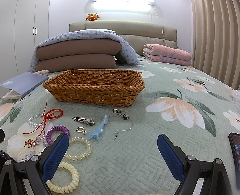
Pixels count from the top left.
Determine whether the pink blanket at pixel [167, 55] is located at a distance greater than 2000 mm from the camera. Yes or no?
no
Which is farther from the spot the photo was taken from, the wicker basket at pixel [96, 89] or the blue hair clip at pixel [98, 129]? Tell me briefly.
The wicker basket, by depth.
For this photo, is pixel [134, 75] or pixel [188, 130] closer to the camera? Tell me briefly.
Pixel [188, 130] is nearer the lens.
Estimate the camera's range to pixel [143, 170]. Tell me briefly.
Around 135 mm.
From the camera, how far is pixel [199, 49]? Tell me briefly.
It's about 1571 mm away.
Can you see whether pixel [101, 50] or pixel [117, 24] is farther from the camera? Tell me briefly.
Pixel [117, 24] is the farther one.
